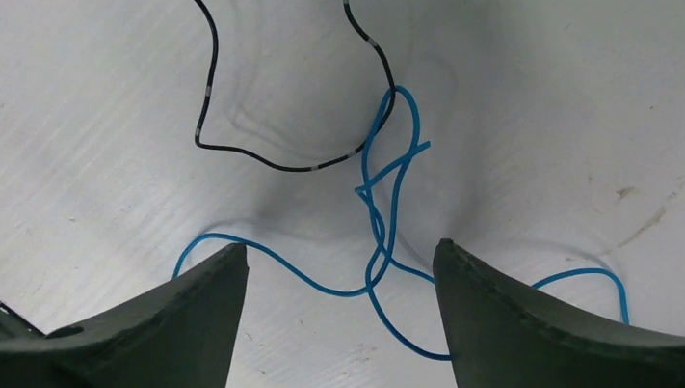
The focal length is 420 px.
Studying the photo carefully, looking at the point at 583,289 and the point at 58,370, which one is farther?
the point at 583,289

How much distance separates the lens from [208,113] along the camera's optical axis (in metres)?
0.141

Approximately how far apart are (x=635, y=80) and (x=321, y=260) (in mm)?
119

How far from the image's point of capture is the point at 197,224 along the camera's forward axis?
15.9 centimetres

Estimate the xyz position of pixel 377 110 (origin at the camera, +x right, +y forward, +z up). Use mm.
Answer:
(11, 135, 27)

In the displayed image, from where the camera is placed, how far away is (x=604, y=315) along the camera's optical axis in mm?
160

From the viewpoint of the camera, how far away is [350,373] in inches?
7.24

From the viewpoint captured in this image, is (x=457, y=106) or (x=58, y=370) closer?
(x=58, y=370)

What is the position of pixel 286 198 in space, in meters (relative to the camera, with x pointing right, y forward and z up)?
(-0.020, 0.151, -0.002)

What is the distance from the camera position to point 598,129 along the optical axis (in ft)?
0.432

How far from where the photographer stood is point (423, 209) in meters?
0.148

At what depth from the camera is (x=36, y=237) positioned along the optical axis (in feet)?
0.554

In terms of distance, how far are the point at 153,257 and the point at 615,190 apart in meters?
0.173

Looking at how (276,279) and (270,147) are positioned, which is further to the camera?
(276,279)

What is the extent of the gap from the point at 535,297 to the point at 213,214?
11.3 centimetres

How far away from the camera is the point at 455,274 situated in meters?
0.122

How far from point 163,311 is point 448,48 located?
0.344 ft

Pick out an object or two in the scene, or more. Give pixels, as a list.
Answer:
- black cable (209, 90)
- twisted blue cable (383, 217)
